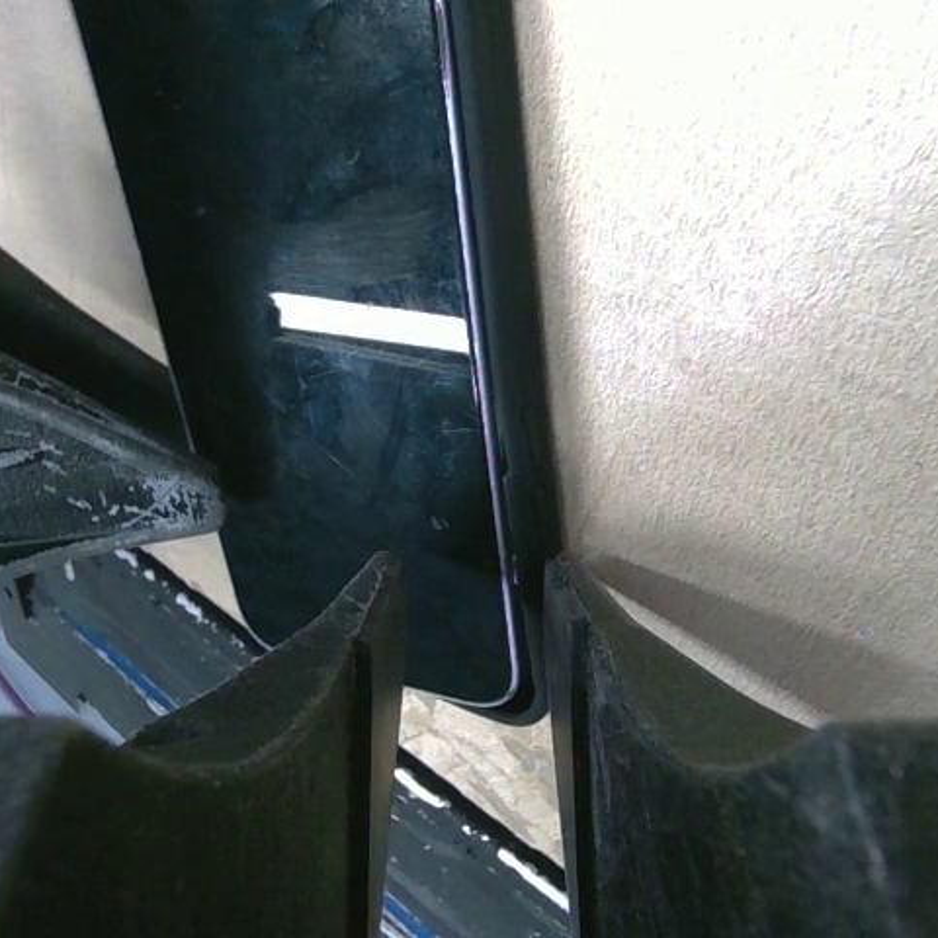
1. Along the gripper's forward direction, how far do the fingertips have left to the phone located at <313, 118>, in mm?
About 46 millimetres
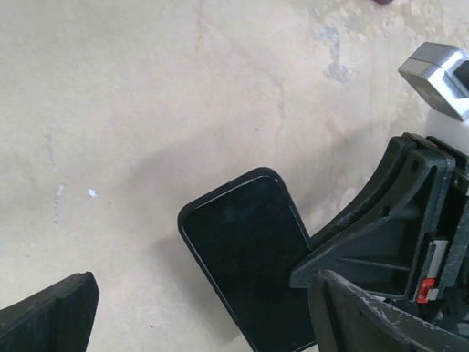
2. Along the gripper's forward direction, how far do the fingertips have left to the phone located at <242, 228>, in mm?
About 85 millimetres
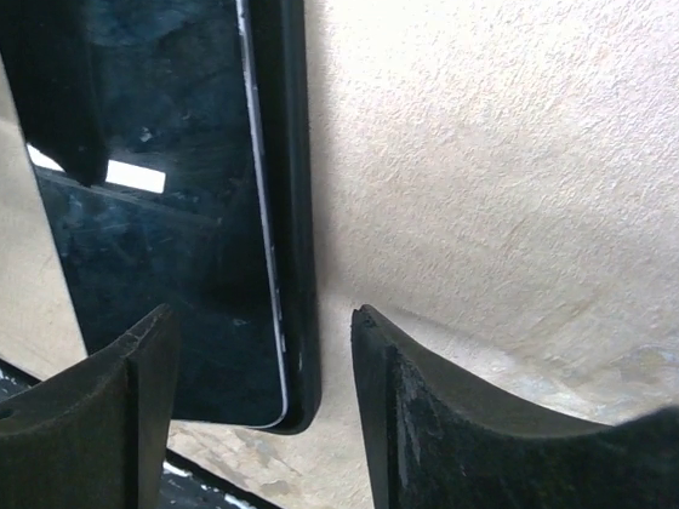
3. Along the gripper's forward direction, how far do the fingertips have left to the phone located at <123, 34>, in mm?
About 55 millimetres
